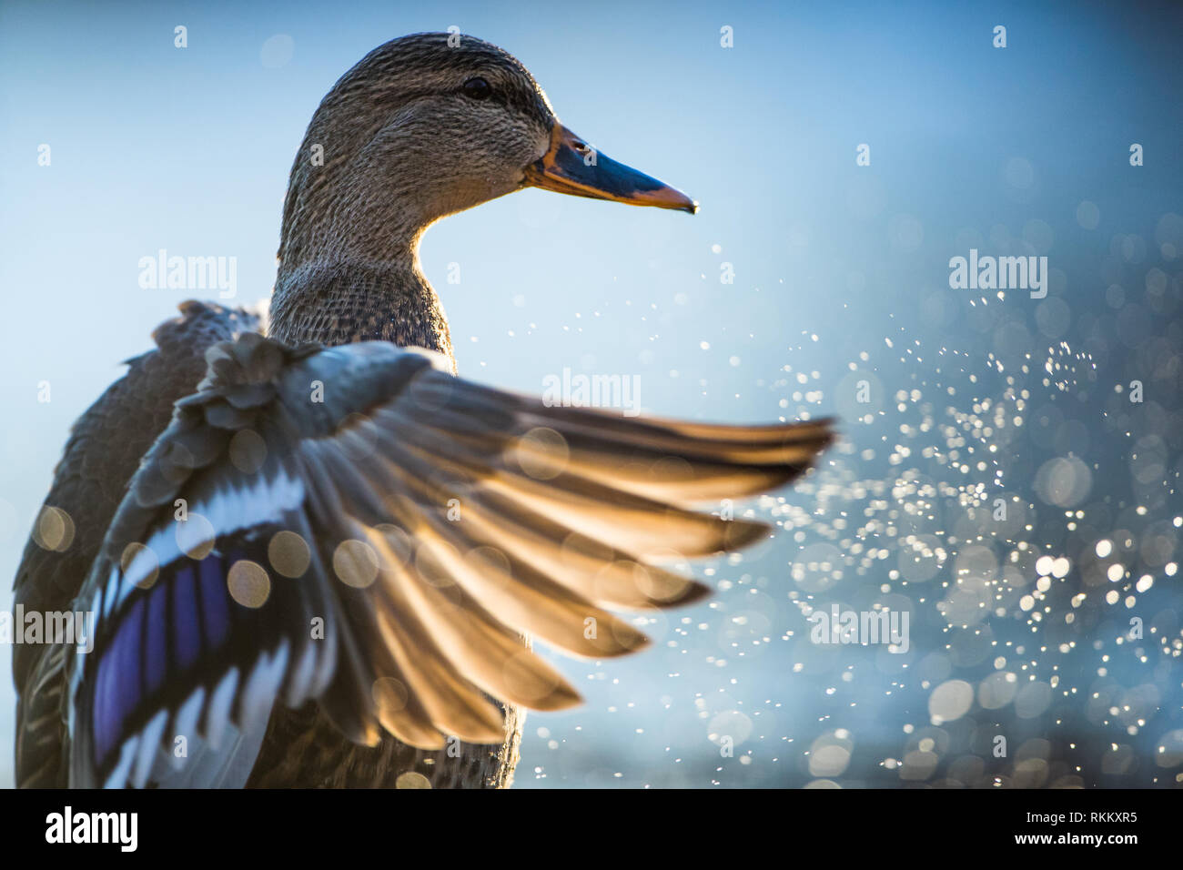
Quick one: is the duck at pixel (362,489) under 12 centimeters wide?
nope
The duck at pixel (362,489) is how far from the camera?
About 35.6 centimeters from the camera.
